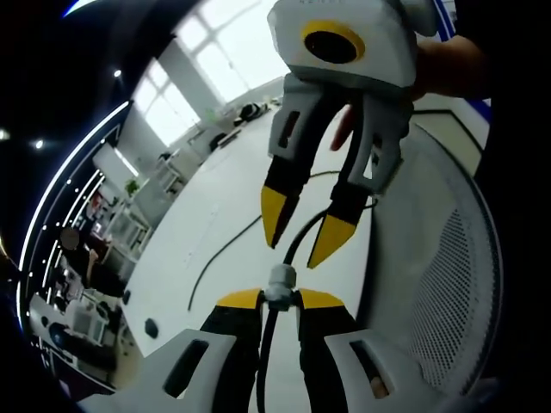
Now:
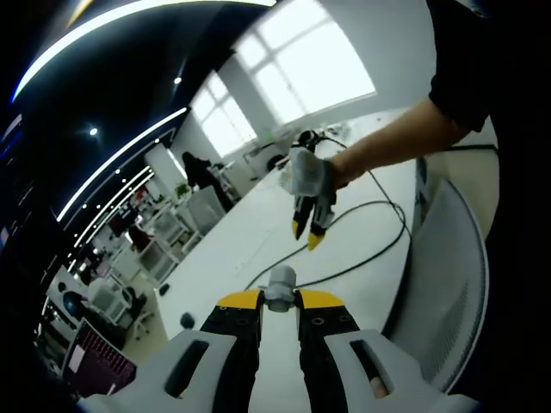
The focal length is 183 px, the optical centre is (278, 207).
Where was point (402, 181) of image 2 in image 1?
hidden
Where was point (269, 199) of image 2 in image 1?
[212, 180]
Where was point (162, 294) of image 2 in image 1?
[125, 302]
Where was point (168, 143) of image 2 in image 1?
[114, 141]
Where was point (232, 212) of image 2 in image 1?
[178, 200]
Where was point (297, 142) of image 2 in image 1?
[239, 118]
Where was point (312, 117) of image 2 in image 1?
[254, 92]
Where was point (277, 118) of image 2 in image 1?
[219, 97]
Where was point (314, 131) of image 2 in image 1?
[256, 104]
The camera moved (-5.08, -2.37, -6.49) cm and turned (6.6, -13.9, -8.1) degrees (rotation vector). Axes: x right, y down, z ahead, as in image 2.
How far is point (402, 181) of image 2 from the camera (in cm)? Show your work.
Same point in image 1: hidden, so can't triangulate
Depth by eye ≈ 60.1 cm
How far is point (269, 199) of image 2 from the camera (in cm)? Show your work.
Same point in image 1: (212, 180)
Lens distortion: small
With the camera's turn undone = (212, 180) rotated by (-6.6, 13.9, 8.1) degrees = (262, 197)
Shift in x = 262 - 269 = -7 px, too small to triangulate
Depth by eye ≈ 111.4 cm
